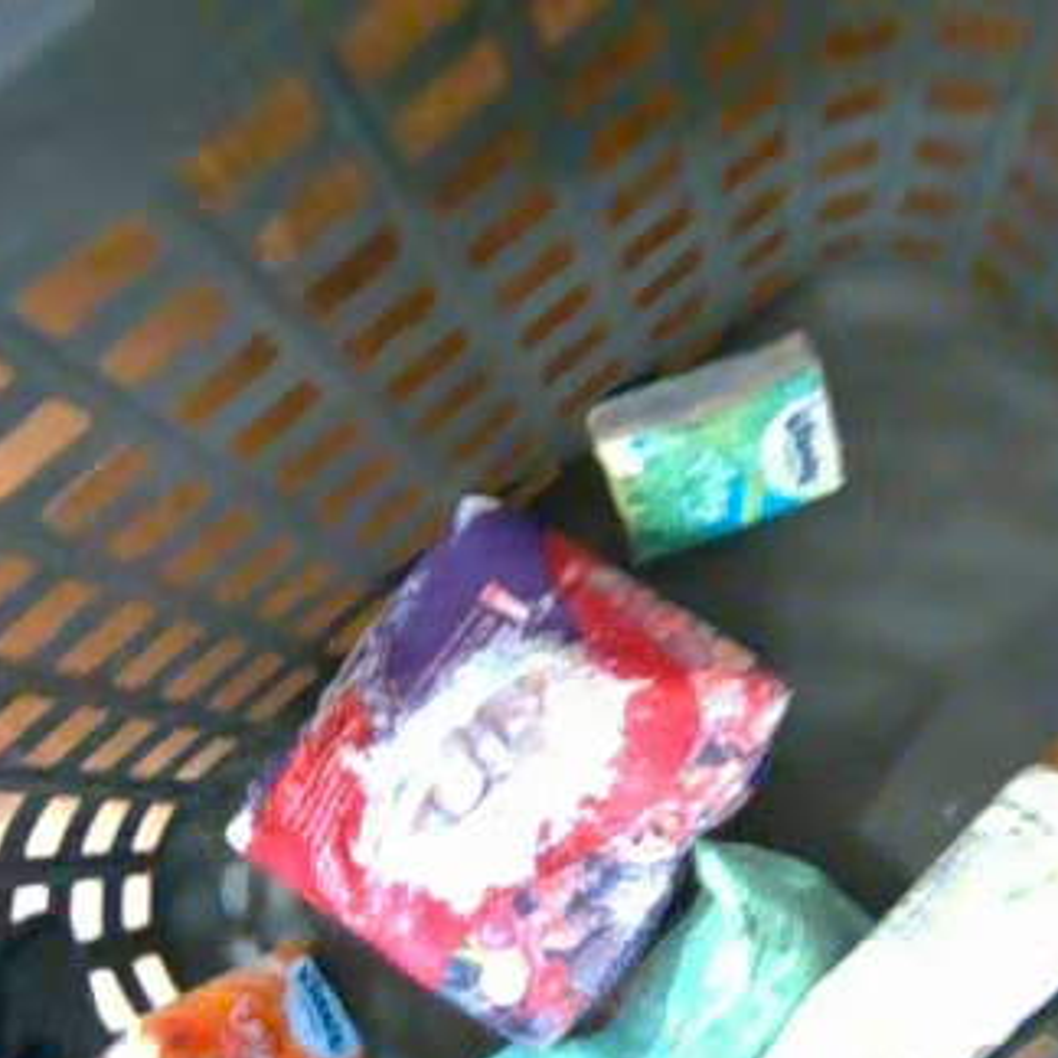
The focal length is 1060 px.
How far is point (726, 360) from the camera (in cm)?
34.7
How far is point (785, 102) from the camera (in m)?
0.28
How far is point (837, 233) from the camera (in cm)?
34.6
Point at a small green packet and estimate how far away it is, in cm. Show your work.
Location: (716, 442)
Edge pixels: (611, 486), (830, 410)
Size in the image = √((830 − 611)² + (486 − 410)²) = 232 px
Actual size ≈ 7.5 cm
Distance from the camera = focal length × actual size ÷ size in the image = 1060 × 7.5 ÷ 232 = 34.3 cm
